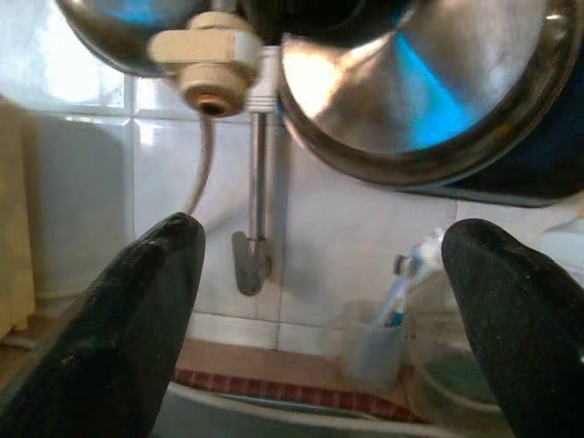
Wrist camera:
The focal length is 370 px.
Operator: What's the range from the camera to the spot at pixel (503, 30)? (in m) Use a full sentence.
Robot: The photo places the spot at pixel (503, 30) at a depth of 0.29 m.
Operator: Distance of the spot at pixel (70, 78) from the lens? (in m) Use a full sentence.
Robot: The distance from the camera to the spot at pixel (70, 78) is 0.45 m.
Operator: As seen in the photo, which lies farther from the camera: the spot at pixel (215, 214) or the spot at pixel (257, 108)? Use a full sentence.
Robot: Measured from the camera, the farther of the spot at pixel (215, 214) and the spot at pixel (257, 108) is the spot at pixel (215, 214).
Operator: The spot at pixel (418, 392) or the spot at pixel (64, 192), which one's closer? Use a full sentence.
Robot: In the comparison between the spot at pixel (64, 192) and the spot at pixel (418, 392), the closer to the camera is the spot at pixel (418, 392).
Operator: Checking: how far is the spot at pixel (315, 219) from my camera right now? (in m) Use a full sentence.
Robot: In this image, the depth of the spot at pixel (315, 219) is roughly 0.43 m.
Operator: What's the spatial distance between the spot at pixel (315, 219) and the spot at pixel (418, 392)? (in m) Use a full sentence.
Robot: The segment joining the spot at pixel (315, 219) and the spot at pixel (418, 392) has a length of 0.21 m.
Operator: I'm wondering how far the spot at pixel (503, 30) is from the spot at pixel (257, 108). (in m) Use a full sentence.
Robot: The spot at pixel (257, 108) and the spot at pixel (503, 30) sit about 0.21 m from each other.
